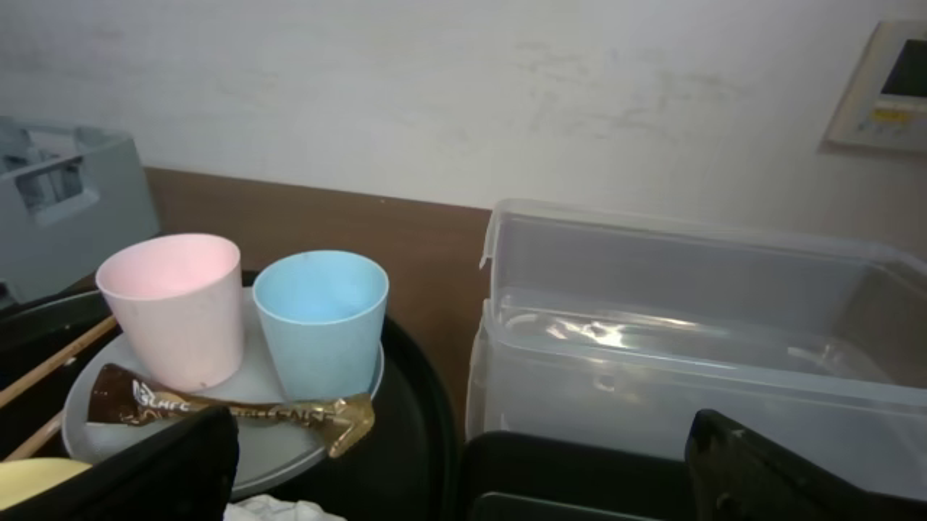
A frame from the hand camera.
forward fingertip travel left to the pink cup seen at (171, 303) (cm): 14.8
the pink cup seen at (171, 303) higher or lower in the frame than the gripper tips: higher
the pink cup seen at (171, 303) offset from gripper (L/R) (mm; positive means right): -157
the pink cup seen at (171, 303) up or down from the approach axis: down
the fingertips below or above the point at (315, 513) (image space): above
